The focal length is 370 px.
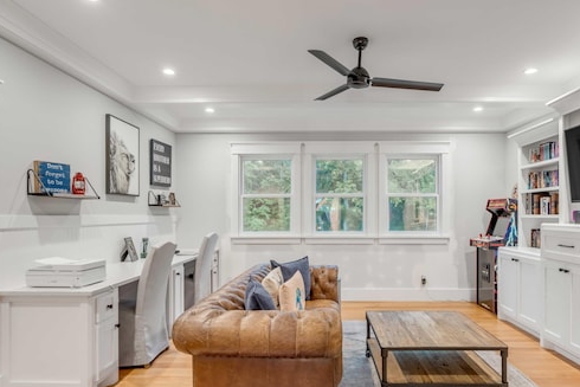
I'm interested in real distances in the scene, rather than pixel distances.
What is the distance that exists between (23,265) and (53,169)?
2.43ft

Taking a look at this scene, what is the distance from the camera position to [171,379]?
2755 mm

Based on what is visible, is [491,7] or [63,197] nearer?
[491,7]

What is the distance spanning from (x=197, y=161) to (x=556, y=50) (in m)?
4.38

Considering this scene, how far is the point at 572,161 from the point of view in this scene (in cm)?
325

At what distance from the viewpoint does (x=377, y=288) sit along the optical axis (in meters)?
5.03

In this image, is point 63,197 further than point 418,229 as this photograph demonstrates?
No

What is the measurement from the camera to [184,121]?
536 cm

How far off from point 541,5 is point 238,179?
398cm

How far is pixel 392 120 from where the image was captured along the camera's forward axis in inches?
196

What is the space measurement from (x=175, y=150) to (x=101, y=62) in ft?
6.93

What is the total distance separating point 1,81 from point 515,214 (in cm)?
503

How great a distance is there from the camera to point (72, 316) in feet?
8.04

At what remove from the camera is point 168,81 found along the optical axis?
12.7ft

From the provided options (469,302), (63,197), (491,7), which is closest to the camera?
(491,7)

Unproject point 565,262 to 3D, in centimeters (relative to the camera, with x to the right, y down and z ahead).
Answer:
(235, 59, 294)

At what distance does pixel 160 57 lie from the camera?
3286 mm

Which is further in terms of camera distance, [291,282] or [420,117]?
[420,117]

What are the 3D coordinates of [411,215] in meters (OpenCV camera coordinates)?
(1.76, 0.33, 5.16)

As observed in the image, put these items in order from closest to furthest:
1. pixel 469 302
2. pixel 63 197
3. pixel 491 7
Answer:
pixel 491 7, pixel 63 197, pixel 469 302

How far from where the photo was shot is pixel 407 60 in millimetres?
3201

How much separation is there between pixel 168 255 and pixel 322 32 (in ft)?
7.01

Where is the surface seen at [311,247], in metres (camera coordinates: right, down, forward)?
(0.32, 0.78, 5.18)
